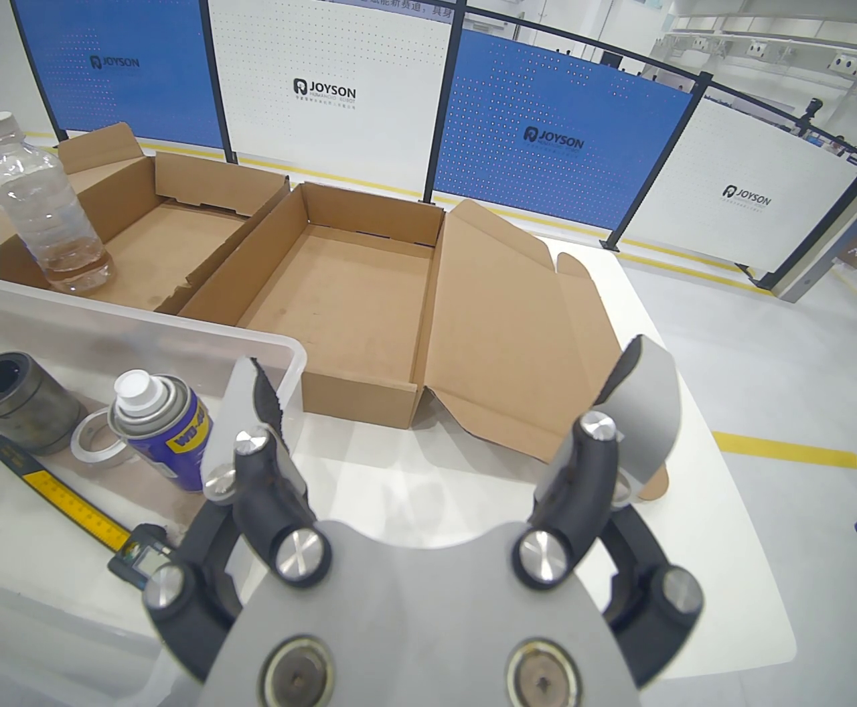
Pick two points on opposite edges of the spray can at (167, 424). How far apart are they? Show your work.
True size ≈ 4.8 cm
Opposite edges: (140, 457), (195, 392)
Size in pixels = sqrt((195 - 140)^2 + (457 - 392)^2) = 85 px
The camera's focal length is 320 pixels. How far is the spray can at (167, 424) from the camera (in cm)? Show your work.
Depth = focal length * true size / size in pixels = 320 * 4.8 / 85 = 18.1 cm
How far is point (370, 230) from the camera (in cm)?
49.6
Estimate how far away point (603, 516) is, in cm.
6.6
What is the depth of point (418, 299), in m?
0.42
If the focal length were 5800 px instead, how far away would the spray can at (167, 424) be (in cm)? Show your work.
Depth = focal length * true size / size in pixels = 5800 * 4.8 / 85 = 327.5 cm
